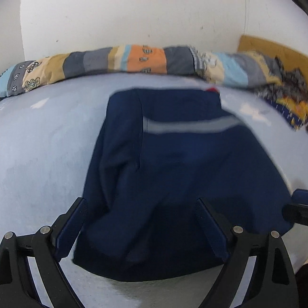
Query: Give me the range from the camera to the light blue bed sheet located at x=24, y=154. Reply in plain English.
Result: Estimated at 0.197 m.
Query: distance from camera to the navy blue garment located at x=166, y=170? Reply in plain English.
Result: I'd say 0.155 m.
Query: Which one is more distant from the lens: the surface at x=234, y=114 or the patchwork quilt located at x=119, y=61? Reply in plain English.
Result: The patchwork quilt located at x=119, y=61.
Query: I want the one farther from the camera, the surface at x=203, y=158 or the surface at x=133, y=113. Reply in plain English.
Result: Looks like the surface at x=133, y=113.
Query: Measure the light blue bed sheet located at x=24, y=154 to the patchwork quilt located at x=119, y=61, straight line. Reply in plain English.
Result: Around 0.538 m, point to point.
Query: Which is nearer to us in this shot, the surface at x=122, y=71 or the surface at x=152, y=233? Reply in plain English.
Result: That's the surface at x=152, y=233.
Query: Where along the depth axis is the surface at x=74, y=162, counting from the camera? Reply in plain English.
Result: I'd say 0.197 m.
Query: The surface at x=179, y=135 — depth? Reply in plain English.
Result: Its depth is about 0.192 m.
